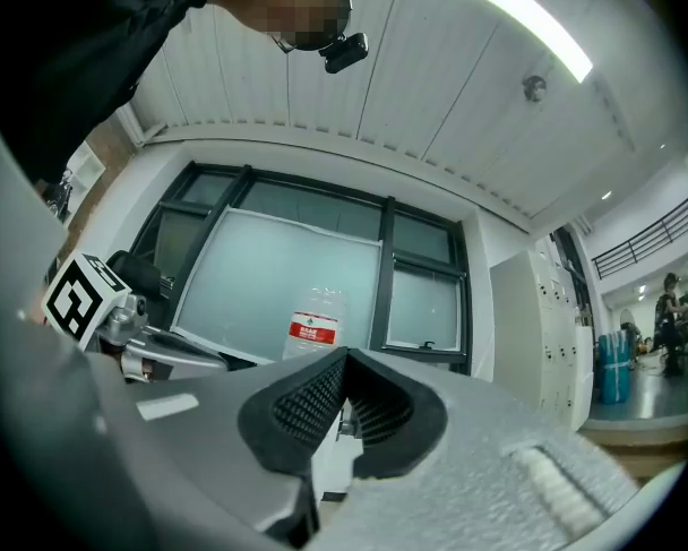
What is the distance between the camera and the point at <242, 300>? Round it.
roughly 4 ft
Please tell me the depth of the point at <318, 339> as seen from the camera. Round it.
roughly 2 ft
Compared with the point at <349, 282>, is the point at <325, 411> farther from the camera? True or false?
false
Kindly provide the distance between the point at <349, 282> and the point at <243, 195>. Round it.
roughly 5 ft
Is the point at <482, 301> further back in the scene than the point at <243, 195>? True or false?
false
What's the distance to the point at <393, 277> from the camera position? Round it.
roughly 5 ft
What's the 3D distance the point at <242, 300> to the point at <393, 277>? Round it.
roughly 4 ft
